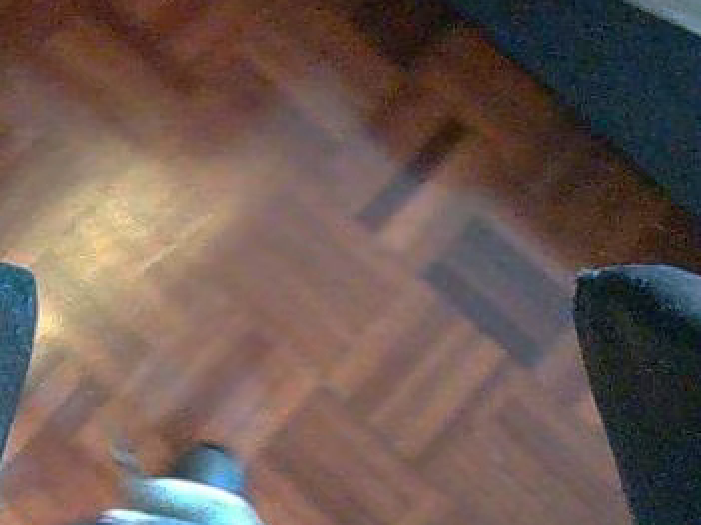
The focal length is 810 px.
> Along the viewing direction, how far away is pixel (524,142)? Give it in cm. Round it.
The camera is 75 cm from pixel (524,142).
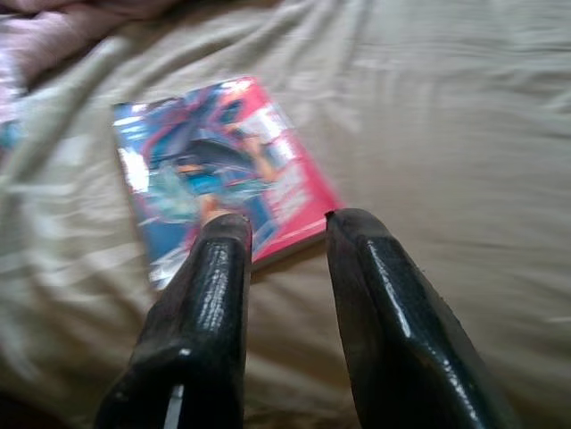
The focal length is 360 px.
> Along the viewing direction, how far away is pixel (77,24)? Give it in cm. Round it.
The camera is 44 cm from pixel (77,24).
